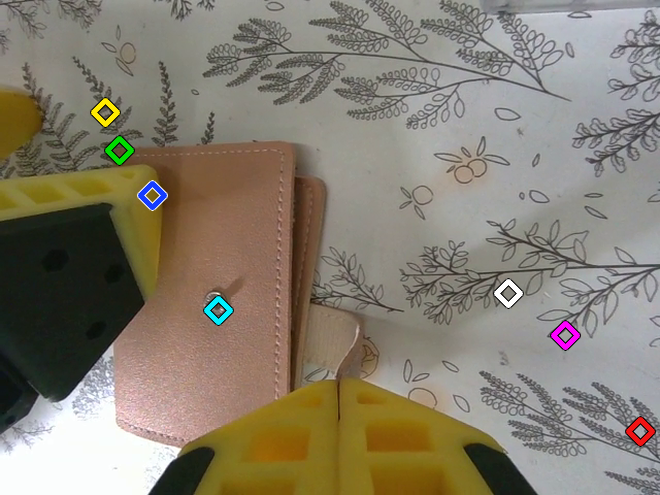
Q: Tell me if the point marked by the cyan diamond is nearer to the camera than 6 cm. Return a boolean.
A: false
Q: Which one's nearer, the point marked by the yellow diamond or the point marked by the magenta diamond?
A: point marked by the magenta diamond
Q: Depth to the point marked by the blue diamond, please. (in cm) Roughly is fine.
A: 13
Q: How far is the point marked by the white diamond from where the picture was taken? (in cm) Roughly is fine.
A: 11
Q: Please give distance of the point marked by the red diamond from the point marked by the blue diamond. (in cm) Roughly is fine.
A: 15
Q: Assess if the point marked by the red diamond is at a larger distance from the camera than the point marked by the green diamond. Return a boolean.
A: false
